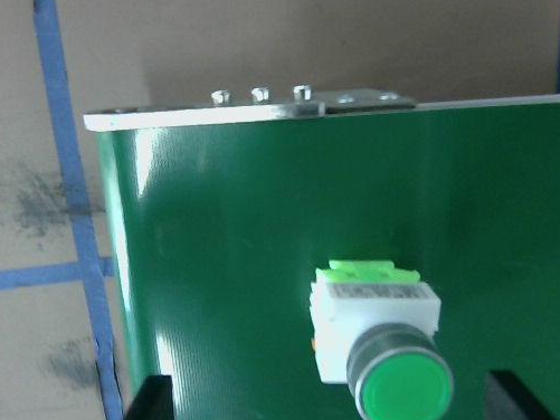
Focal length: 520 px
Depth of the button @ x=377, y=344 from the viewer?
(A) 24.0 cm (B) 16.5 cm
B
How far away from the viewer does the spot at x=95, y=343 sit?
(A) 12.9 cm (B) 27.4 cm (C) 18.8 cm (D) 8.9 cm
B
Find the depth of the spot at x=465, y=86.
(A) 25.1 cm (B) 64.5 cm (C) 40.3 cm (D) 15.7 cm
A
Please report the distance between the lens and the spot at x=111, y=174.
(A) 28.1 cm (B) 18.1 cm
B
Ranking the spot at x=208, y=175 and the spot at x=461, y=337 by distance from the camera, which comes out farther?
(A) the spot at x=461, y=337 (B) the spot at x=208, y=175
A
Is the spot at x=68, y=364 or the spot at x=294, y=130 the nearer one?
(A) the spot at x=68, y=364 (B) the spot at x=294, y=130
B
